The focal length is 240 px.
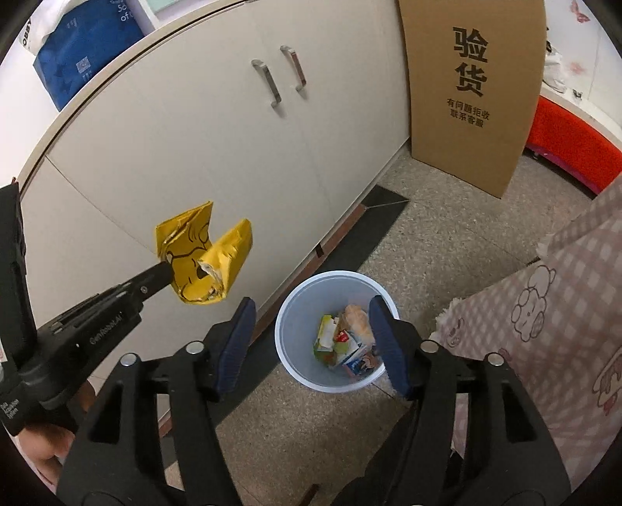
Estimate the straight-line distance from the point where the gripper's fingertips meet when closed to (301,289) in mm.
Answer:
377

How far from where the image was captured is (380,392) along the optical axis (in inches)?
21.44

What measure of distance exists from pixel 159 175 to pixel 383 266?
0.654 metres

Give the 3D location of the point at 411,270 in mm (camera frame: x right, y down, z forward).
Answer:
(305, 96, 699)

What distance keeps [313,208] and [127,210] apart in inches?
18.21

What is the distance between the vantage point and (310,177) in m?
0.578

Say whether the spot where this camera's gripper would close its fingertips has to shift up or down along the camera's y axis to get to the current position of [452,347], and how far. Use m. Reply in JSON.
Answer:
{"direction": "down", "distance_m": 0.159}

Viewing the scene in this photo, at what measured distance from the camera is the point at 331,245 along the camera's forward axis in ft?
2.662

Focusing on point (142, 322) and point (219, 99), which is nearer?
point (219, 99)

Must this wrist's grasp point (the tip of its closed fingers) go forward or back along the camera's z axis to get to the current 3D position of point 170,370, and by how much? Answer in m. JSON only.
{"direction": "back", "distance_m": 0.072}

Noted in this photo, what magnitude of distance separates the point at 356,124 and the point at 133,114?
54.6 cm

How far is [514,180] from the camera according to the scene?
0.727m

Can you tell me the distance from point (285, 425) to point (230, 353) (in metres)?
0.702

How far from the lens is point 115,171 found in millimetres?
245

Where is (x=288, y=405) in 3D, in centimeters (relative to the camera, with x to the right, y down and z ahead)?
(-7.1, 48.9, 58.6)

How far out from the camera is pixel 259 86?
1.151ft

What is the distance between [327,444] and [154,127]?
0.823 metres

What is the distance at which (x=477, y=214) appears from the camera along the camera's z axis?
71.7 cm

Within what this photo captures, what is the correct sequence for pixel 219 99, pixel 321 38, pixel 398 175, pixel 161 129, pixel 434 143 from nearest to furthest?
pixel 161 129
pixel 219 99
pixel 321 38
pixel 434 143
pixel 398 175

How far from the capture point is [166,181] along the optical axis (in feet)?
1.055

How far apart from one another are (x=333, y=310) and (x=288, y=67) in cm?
58.5

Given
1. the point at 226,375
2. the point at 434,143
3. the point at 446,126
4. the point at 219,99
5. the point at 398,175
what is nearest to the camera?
the point at 226,375

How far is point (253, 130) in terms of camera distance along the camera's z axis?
15.58 inches

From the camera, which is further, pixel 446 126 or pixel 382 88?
pixel 446 126

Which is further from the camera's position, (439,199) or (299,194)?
(439,199)

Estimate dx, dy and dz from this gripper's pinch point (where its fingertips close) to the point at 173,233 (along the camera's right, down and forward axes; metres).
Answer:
(-0.108, -0.041, 0.034)

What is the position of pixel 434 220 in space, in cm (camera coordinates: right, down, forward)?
(42.4, -6.7, 75.9)
